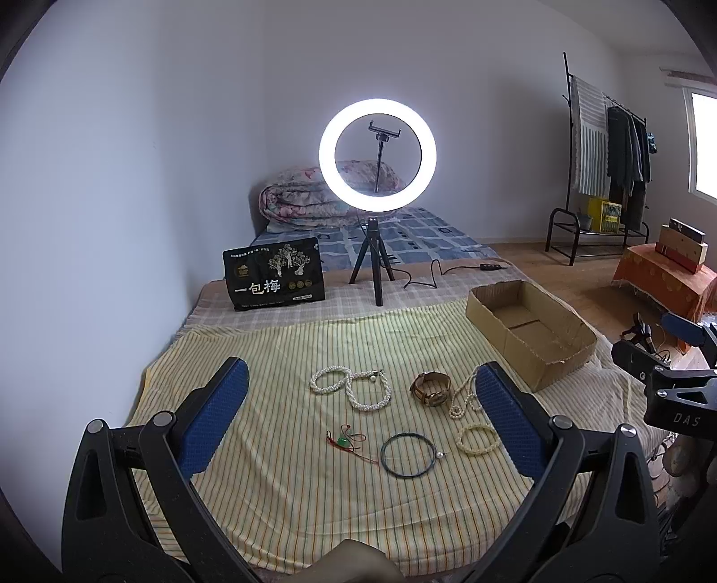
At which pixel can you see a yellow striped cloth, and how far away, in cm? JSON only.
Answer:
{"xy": [278, 493], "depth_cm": 24.1}

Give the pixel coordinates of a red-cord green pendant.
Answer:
(344, 442)

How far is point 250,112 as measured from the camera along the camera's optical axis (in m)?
1.18

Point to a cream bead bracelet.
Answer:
[477,441]

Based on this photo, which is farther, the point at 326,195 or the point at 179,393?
the point at 326,195

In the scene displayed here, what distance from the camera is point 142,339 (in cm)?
40.0

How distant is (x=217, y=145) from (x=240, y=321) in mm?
657

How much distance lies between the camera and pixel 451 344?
0.48 meters

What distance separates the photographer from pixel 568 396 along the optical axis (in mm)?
322

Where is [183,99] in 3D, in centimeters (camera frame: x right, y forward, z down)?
(-48.0, 51.4, -50.1)

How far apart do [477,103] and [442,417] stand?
204.7 centimetres

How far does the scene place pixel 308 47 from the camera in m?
1.30

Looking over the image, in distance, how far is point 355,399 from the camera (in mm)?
383

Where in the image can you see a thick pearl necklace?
[352, 390]

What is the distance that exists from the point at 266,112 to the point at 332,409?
178.2 centimetres

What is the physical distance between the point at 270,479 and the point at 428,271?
66.3 cm

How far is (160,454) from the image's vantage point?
47 millimetres

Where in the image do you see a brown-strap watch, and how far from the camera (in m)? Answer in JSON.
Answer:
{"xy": [431, 388], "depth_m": 0.393}

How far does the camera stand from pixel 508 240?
205.2 centimetres

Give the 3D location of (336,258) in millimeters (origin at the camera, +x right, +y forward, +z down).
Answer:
(-78, 944, -87)

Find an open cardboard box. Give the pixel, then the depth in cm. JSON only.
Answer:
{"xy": [531, 334], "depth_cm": 47.2}

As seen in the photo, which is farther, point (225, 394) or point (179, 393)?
point (179, 393)

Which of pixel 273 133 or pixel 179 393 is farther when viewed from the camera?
pixel 273 133
